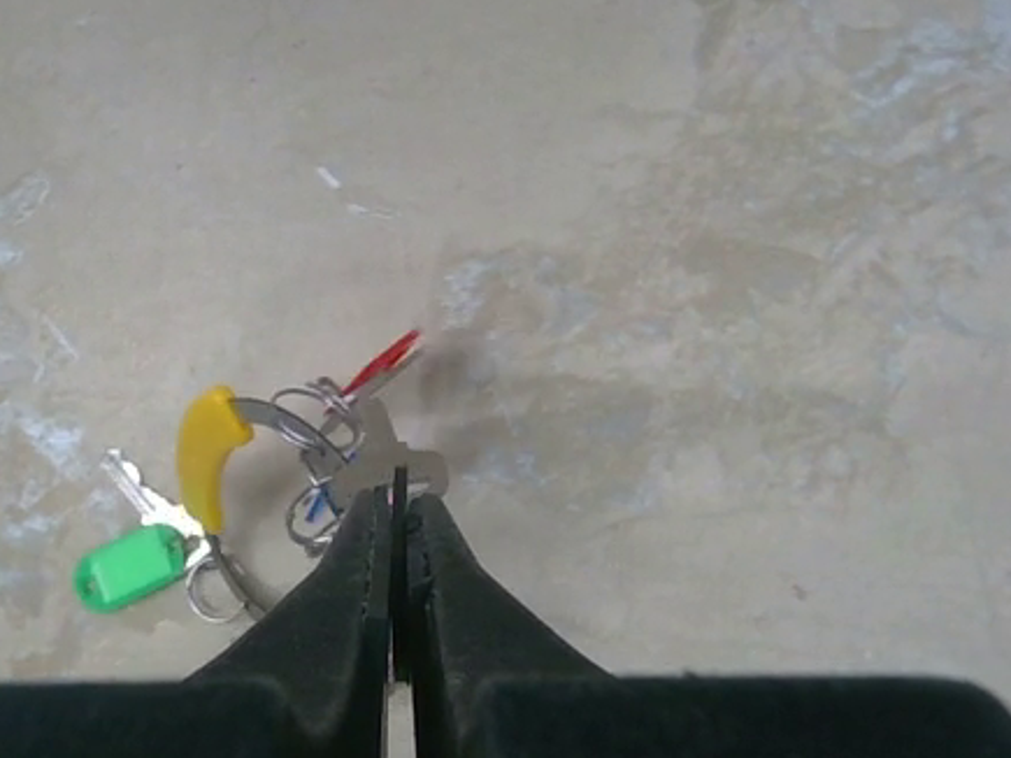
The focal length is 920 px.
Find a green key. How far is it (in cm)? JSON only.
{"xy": [138, 566], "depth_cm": 32.2}
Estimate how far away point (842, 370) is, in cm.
26.7
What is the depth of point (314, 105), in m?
0.299
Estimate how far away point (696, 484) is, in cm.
28.0
